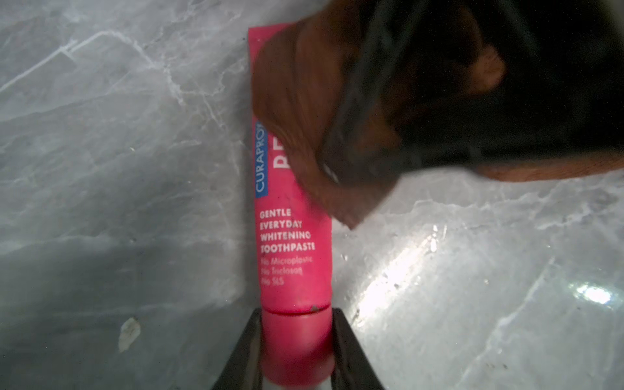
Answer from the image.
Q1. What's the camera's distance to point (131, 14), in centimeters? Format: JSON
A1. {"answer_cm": 12}

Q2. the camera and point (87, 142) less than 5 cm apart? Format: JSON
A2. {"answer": false}

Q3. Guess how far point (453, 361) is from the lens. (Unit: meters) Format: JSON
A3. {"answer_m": 0.10}

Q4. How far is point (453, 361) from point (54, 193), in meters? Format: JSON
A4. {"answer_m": 0.20}

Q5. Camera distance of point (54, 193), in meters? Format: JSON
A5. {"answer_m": 0.10}

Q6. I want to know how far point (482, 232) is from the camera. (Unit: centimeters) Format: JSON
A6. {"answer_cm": 11}

